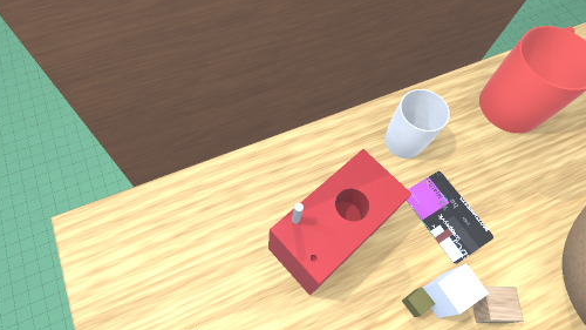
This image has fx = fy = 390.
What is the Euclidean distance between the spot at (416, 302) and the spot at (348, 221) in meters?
0.102
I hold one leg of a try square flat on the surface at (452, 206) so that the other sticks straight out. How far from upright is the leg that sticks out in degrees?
0
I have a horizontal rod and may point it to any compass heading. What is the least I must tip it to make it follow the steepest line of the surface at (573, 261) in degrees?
74
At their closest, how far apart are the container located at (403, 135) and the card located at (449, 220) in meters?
0.026
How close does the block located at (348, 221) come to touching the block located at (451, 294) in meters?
0.065
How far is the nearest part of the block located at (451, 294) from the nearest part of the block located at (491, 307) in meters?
0.007
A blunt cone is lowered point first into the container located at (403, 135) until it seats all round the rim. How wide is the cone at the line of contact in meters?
0.046
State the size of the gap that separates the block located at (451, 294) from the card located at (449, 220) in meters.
0.014
